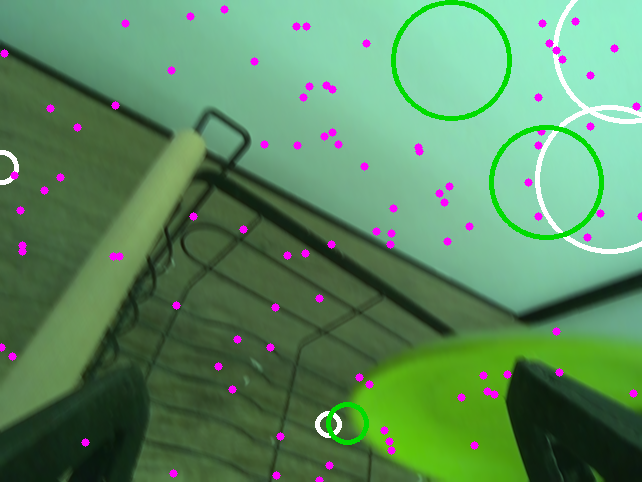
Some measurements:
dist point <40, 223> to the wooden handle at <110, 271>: 237 mm
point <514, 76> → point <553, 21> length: 62 mm
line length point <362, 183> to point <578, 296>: 648 mm
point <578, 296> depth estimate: 894 mm
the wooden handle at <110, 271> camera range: 154 mm
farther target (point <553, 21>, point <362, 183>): point <362, 183>
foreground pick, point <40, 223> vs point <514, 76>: point <40, 223>
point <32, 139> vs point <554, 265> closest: point <32, 139>
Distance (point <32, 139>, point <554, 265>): 863 mm
